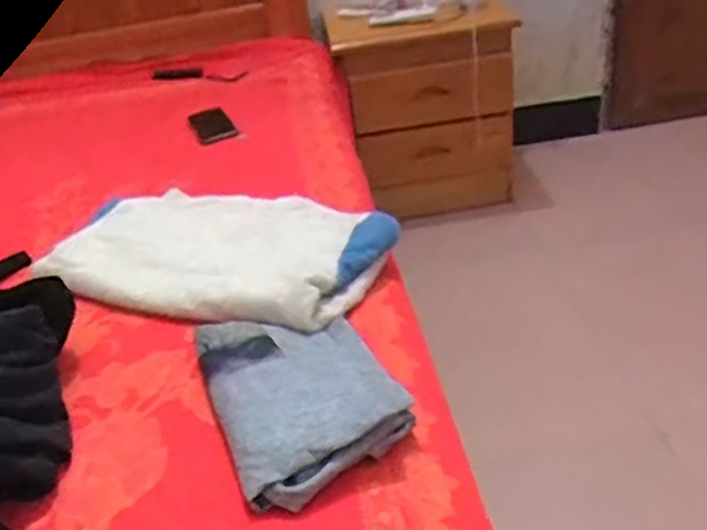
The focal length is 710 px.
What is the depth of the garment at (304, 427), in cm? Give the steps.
Edges: (208, 398), (412, 398)
Actual span ≈ 20.0 cm
Apparent span = 412 - 208 = 204 px
Distance from the camera = focal length · actual span / apparent span = 710 · 20.0 / 204 = 69.6 cm
